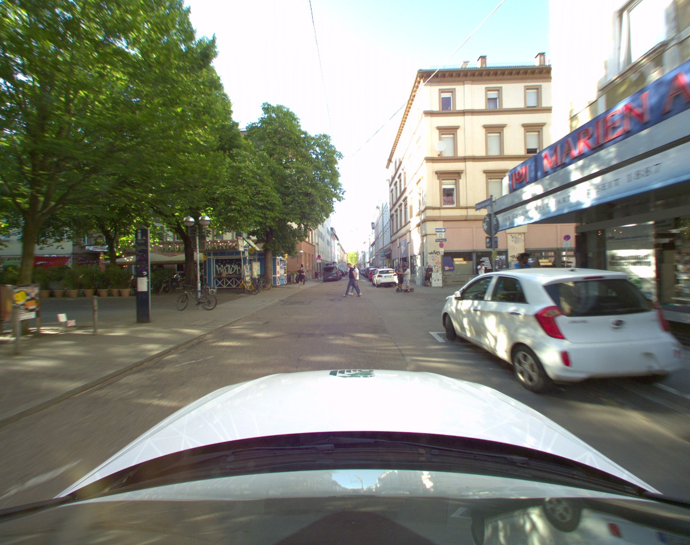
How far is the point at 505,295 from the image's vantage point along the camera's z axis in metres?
4.14

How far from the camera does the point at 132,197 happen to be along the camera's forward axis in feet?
23.8

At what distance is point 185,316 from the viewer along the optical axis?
30.5 feet

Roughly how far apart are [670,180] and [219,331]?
8851 mm

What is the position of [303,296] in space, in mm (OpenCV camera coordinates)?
(-2334, 1327, 15429)

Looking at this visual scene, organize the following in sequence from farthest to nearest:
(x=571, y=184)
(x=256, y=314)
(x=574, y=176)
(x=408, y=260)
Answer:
(x=408, y=260) > (x=256, y=314) > (x=571, y=184) > (x=574, y=176)

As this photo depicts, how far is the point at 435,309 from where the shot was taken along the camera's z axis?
32.2 ft

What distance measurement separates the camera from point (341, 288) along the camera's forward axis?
67.2 feet

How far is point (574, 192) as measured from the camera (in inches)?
194

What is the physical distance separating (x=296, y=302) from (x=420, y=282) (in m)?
11.8

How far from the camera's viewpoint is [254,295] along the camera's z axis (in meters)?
16.2

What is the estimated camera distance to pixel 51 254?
112 feet

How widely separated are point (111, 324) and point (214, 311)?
3.01 m

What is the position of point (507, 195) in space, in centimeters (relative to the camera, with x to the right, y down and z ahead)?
(428, -200, 700)

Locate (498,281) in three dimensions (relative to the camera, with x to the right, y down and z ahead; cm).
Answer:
(242, 14, 421)

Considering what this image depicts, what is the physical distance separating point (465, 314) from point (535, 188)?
11.2 ft

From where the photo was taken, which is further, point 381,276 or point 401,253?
point 401,253

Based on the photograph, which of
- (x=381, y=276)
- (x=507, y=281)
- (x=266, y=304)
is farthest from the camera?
(x=381, y=276)

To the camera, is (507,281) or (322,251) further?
(322,251)

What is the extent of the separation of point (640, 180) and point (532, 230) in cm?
1922

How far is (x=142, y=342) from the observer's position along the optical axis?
6.05m

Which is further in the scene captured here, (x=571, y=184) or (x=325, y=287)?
(x=325, y=287)

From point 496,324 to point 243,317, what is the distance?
25.4 ft
